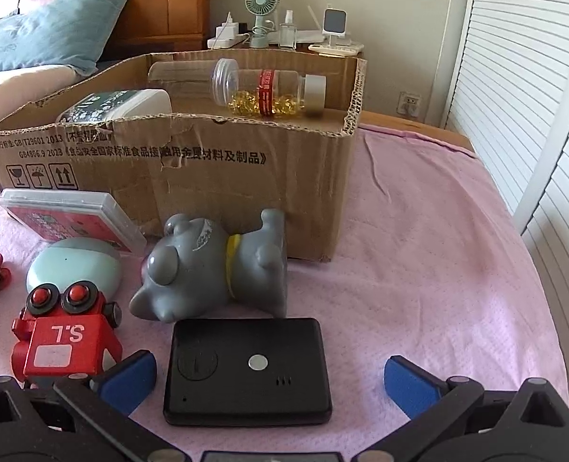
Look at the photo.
> At what distance from the camera does the spot at (x=62, y=230) appear?
About 18cm.
> Tell me how far into the scene the spot at (x=272, y=216) sits, measured from the camera.
About 17cm.
> Checking: how far is the spot at (x=411, y=45) from my camera right now?
About 108cm.
> Are the camera and the spot at (x=489, y=156) less than 200cm apart? Write 1 for yes and 0 for no.
1
> What's the camera's distance to the spot at (x=441, y=273)?
About 20cm.
> checking depth order, the spot at (x=447, y=221) or the spot at (x=561, y=185) nearer the camera?
The spot at (x=447, y=221).
